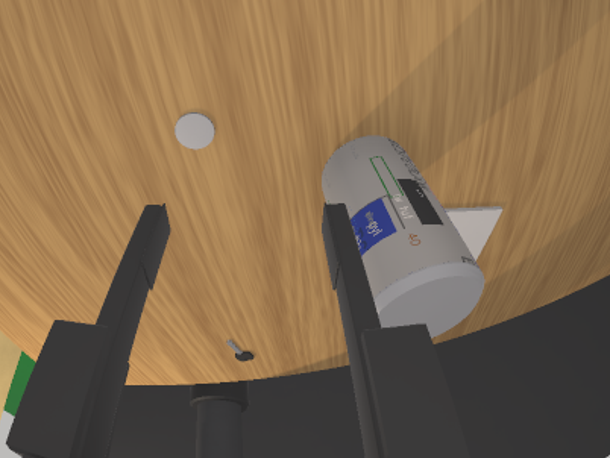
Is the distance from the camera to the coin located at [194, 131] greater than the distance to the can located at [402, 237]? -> yes
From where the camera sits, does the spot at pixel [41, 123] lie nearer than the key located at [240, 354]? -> yes
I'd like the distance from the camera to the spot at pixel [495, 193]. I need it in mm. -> Around 290 millimetres.
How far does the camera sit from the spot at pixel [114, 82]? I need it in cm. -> Close to 18.2 centimetres.
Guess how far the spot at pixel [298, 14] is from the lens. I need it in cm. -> Depth: 17.3 centimetres.
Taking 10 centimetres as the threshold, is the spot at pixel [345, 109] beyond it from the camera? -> yes
